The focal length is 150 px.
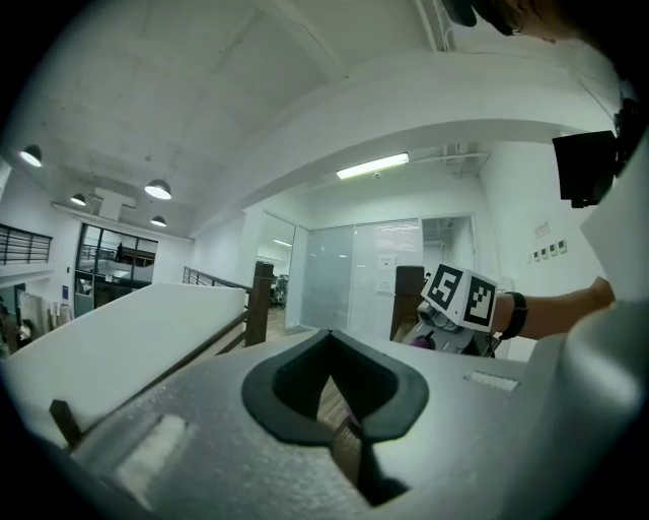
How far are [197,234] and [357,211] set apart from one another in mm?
4921

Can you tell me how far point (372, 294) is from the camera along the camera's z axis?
2619 mm

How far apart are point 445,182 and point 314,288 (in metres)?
3.34

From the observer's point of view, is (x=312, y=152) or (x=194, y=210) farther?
(x=194, y=210)

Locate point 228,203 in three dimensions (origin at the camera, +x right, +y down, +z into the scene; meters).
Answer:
(-1.591, -0.859, 2.182)

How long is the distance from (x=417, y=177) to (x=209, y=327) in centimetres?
372.7

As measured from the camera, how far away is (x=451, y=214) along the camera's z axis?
205.8 centimetres

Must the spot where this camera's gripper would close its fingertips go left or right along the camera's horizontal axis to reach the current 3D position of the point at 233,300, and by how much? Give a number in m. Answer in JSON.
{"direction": "left", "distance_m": 0.902}

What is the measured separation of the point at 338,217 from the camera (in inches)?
129.70

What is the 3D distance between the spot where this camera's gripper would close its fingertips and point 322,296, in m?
3.18

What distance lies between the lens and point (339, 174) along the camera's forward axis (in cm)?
235.2

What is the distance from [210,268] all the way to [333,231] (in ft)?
9.80

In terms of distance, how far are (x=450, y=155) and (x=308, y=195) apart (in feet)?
9.87

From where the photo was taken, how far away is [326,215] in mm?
3488

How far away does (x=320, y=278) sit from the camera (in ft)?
10.81

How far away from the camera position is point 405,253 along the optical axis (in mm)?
2423

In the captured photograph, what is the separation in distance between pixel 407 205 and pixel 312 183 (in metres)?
2.11

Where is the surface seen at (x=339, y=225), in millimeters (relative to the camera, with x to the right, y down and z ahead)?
(281, -652, 3244)

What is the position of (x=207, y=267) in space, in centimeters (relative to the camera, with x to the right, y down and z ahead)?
(-293.5, 28.3, 322.5)

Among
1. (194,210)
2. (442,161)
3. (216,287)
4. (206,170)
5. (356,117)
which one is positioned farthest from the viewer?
(194,210)

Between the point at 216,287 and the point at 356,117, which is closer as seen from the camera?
the point at 356,117

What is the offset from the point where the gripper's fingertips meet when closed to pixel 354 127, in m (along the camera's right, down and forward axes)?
(0.216, -1.077, 0.884)

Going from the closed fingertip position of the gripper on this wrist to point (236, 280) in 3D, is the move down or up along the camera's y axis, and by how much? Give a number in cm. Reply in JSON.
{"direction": "down", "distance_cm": 33.7}

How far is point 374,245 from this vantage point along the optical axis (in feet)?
9.04

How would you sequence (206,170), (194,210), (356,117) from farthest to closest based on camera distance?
(194,210)
(206,170)
(356,117)

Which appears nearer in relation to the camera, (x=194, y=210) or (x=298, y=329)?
(x=298, y=329)

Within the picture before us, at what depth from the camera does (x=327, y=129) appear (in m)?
1.18
